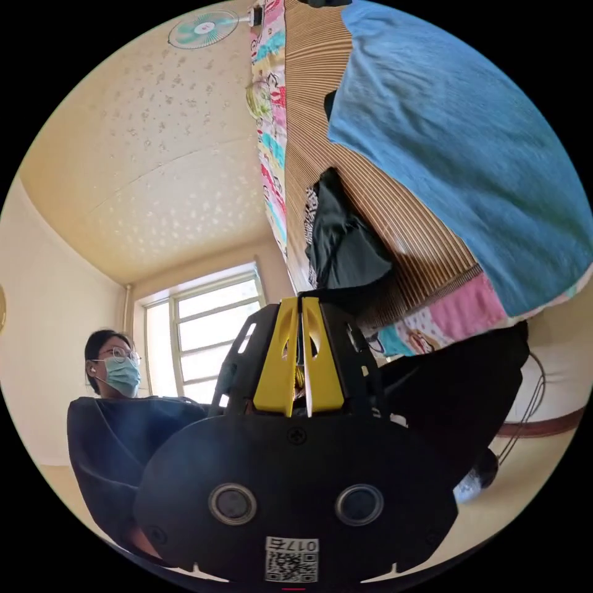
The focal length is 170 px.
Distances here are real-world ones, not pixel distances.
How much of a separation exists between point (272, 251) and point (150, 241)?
1611 millimetres

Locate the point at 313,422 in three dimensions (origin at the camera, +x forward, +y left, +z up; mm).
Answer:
(48, -6, -39)

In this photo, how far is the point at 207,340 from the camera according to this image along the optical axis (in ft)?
6.850

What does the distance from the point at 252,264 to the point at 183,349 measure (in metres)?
1.508

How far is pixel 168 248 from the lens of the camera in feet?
5.985

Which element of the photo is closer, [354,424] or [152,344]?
[354,424]

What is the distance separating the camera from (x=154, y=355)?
198.6 centimetres

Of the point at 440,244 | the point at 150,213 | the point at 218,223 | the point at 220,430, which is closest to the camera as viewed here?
the point at 220,430

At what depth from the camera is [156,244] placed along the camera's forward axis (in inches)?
66.36

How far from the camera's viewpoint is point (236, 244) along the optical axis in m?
2.206

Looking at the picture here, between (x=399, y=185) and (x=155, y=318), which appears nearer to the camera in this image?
(x=399, y=185)

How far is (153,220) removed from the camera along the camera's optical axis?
137.7 centimetres

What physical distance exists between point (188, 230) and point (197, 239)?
200mm

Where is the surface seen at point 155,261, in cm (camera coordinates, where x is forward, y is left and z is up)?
(191.4, 195.8, 57.7)

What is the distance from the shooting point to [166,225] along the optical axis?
152.3 centimetres

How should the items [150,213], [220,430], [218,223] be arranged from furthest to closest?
1. [218,223]
2. [150,213]
3. [220,430]

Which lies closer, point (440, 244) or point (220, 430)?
point (220, 430)

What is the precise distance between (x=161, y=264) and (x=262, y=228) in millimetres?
1553

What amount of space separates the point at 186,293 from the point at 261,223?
1.493 meters

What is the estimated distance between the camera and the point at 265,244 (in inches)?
89.21

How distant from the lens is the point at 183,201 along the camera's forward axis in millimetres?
1356

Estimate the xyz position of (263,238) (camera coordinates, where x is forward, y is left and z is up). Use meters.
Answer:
(2.263, 0.435, 0.884)

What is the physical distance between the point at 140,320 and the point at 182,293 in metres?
0.866
